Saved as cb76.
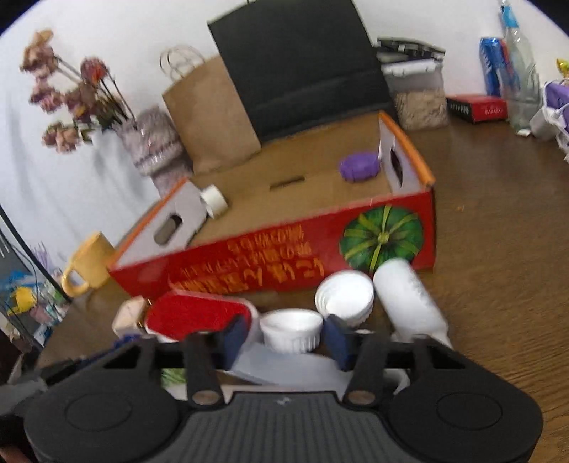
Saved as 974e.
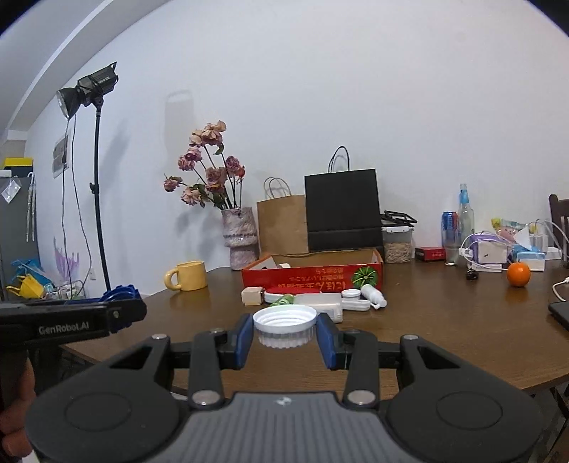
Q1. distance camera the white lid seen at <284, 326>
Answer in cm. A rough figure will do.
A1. 13 centimetres

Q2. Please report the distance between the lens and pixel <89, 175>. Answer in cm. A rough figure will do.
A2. 141 centimetres

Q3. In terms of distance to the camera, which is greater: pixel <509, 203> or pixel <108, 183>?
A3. pixel <108, 183>

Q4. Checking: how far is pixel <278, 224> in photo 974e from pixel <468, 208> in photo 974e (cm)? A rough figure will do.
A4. 73 centimetres

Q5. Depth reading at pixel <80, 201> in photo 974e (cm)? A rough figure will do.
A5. 148 centimetres

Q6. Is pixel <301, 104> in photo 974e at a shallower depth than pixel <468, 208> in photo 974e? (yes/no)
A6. no

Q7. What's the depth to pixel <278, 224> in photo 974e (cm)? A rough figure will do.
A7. 101 centimetres

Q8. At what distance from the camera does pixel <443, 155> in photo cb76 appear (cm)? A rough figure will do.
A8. 30 centimetres

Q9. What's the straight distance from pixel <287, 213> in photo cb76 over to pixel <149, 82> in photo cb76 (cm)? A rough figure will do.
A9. 56 centimetres

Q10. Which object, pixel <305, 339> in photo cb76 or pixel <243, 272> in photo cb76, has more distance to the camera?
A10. pixel <243, 272> in photo cb76

